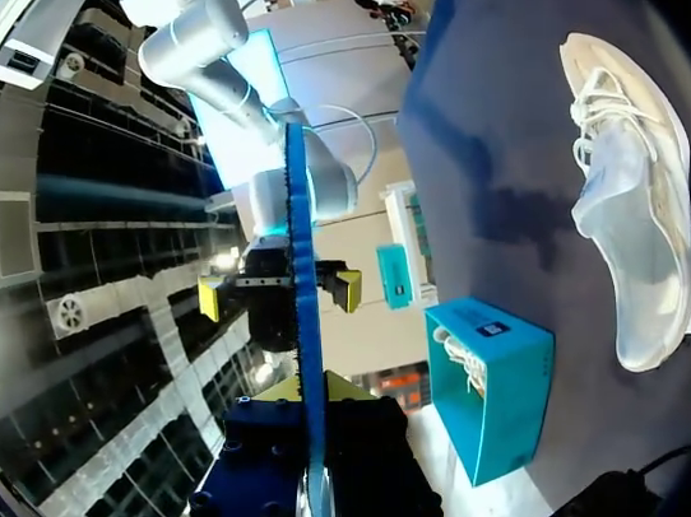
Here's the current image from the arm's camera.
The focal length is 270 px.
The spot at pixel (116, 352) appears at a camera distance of 2.7 m.
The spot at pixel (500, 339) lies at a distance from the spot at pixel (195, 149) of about 7.0 m.
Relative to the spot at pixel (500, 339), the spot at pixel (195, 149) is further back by 5.1 m.
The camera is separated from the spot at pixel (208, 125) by 1.5 m.
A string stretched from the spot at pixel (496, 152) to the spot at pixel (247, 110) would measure 0.5 m.
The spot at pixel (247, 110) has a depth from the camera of 0.4 m.
